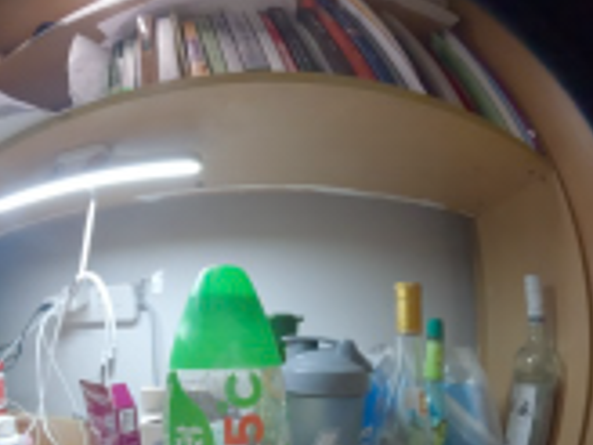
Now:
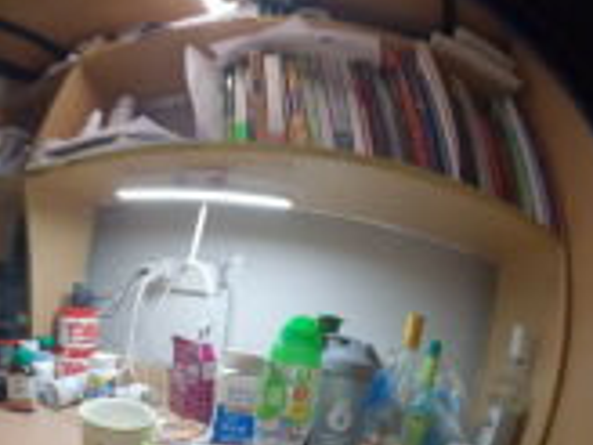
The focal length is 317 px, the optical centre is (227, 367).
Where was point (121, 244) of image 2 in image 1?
[26, 281]
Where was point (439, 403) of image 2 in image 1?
[454, 401]
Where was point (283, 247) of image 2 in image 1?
[210, 248]
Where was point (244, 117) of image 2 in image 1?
[131, 81]
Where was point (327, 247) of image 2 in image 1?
[263, 238]
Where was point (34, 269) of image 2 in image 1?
out of view
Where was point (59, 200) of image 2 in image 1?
out of view
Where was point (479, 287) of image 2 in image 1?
[454, 253]
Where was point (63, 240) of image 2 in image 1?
out of view
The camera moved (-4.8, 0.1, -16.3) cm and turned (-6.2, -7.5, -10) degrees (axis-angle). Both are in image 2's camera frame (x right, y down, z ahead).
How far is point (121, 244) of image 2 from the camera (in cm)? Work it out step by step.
In image 1: (26, 281)
Lens distortion: too large to triangulate
Depth by eye ~ 81.2 cm
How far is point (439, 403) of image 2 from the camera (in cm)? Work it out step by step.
In image 1: (454, 401)
Lens distortion: too large to triangulate
Depth by eye ~ 44.9 cm
